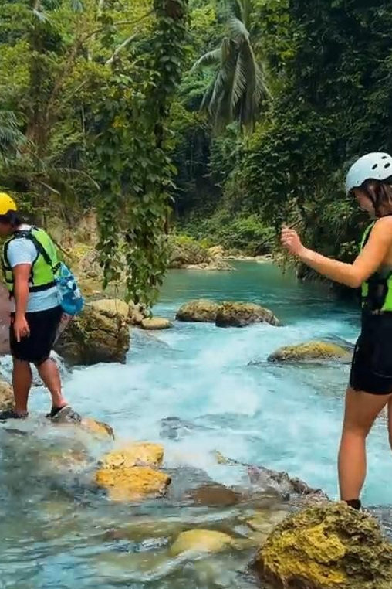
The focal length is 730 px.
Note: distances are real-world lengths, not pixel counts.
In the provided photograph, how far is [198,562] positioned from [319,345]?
7316 mm

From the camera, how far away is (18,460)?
4.58 m

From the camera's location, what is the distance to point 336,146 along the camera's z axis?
1405 centimetres

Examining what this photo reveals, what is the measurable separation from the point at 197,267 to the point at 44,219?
12122 mm

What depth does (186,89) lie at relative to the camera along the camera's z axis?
40311 millimetres

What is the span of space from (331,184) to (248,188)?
1.63 m

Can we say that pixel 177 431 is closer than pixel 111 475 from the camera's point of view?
No

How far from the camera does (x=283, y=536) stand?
2.92 metres

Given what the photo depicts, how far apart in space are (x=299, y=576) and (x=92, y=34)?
56.8 feet

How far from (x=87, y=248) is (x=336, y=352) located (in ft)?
57.7

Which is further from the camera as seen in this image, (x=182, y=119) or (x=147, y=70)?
(x=182, y=119)

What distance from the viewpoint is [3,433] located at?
5056mm

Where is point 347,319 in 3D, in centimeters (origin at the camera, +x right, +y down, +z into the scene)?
(322, 53, 1560)

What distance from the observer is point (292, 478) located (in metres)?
4.62

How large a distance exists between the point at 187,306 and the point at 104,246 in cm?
860

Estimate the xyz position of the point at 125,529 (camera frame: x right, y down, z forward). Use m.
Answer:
(-0.33, 1.11, 3.47)

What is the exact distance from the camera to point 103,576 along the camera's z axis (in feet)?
9.74

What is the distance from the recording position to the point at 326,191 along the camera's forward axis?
48.8 feet

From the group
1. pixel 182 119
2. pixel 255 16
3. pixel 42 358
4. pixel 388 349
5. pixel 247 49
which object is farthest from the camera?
pixel 182 119

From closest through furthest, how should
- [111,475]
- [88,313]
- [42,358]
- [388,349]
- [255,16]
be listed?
1. [388,349]
2. [111,475]
3. [42,358]
4. [88,313]
5. [255,16]

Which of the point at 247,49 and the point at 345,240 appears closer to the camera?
the point at 345,240

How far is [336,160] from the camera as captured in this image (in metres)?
14.2

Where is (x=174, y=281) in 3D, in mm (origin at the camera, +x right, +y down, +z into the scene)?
(-690, -414, 23858)
